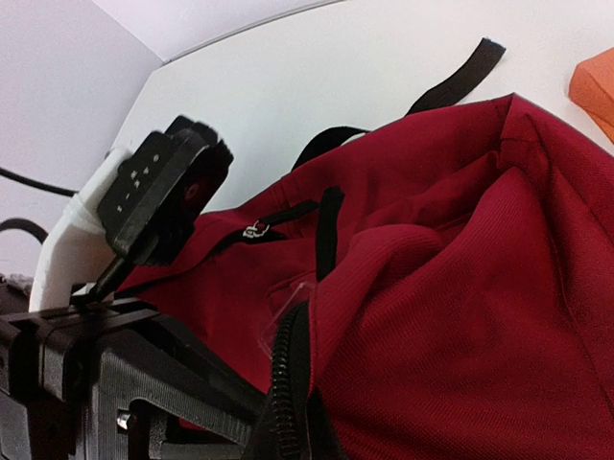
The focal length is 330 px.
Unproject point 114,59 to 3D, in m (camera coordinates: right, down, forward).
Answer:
(-0.396, -0.365, 0.566)

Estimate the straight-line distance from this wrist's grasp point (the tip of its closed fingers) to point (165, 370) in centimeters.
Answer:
4.4

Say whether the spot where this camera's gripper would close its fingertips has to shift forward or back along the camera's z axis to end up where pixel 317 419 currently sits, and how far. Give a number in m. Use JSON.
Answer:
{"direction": "back", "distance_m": 0.021}

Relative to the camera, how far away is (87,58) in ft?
1.686

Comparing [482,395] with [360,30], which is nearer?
[482,395]

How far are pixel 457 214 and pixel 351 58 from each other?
21.0 cm

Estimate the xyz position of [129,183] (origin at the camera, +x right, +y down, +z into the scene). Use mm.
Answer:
(-56, -16, 98)

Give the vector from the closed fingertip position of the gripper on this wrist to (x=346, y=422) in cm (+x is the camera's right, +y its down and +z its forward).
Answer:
(2.2, 4.7, 5.5)

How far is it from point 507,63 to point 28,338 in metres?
0.345

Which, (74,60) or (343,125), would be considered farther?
(74,60)

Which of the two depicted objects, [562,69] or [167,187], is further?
[562,69]

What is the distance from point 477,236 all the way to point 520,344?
6.6 cm

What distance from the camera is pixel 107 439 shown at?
0.078 m

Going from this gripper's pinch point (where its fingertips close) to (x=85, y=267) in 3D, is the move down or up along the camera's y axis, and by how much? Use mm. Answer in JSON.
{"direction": "up", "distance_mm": 38}

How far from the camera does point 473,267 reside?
159 mm

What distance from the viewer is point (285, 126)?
12.85 inches

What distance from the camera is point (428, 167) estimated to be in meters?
0.220

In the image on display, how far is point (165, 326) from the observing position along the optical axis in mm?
113

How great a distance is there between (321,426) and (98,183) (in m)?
0.101

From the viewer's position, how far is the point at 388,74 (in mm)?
284

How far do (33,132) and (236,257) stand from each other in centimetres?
51.9

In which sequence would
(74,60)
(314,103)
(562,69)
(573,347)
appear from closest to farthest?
(573,347), (562,69), (314,103), (74,60)

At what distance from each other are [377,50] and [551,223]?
24.3cm

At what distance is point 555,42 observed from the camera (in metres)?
0.202

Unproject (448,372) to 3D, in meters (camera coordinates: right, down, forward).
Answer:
(0.077, 0.074, 0.150)

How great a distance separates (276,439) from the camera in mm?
64

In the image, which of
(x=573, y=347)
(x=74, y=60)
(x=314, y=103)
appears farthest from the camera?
(x=74, y=60)
